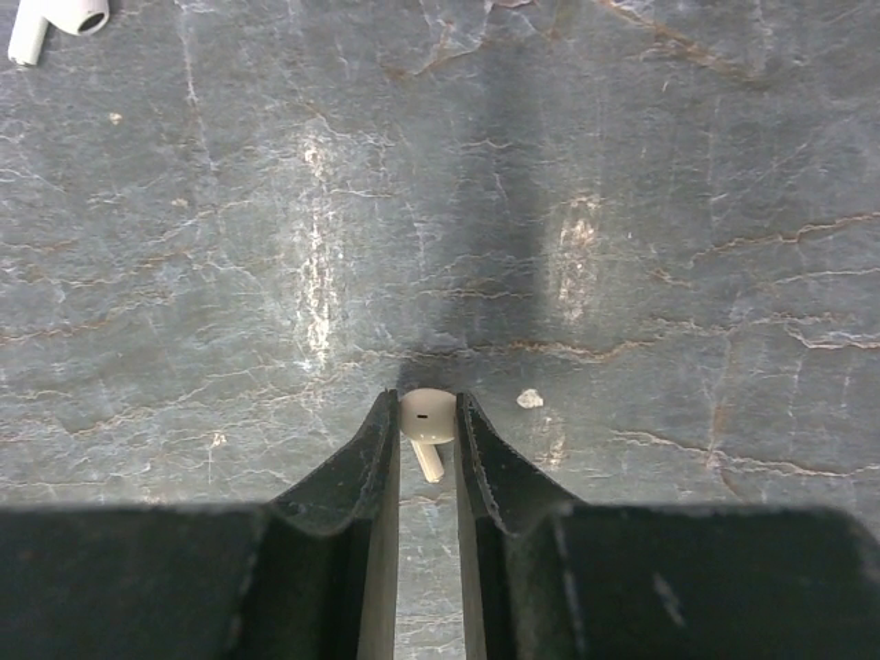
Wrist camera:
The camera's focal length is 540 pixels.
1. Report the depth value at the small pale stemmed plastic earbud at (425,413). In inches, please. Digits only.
5.8
